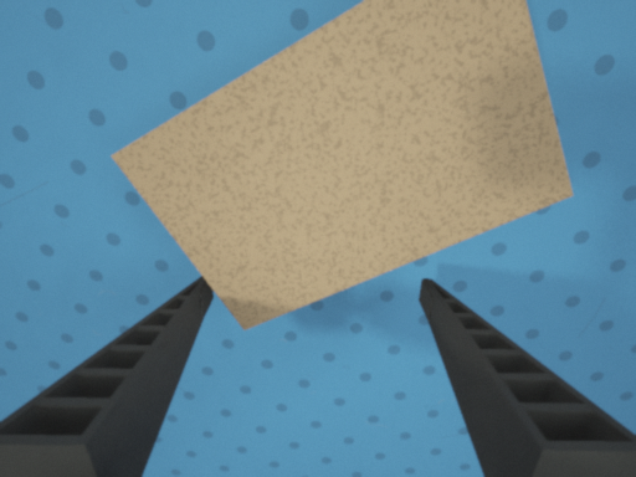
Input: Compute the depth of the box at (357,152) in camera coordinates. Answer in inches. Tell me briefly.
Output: The box at (357,152) has a depth from the camera of 4.6 in.
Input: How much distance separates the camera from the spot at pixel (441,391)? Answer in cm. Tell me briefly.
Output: Seen from the camera, the spot at pixel (441,391) lies at a depth of 22.4 cm.
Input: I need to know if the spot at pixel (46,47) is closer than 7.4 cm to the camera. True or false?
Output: false
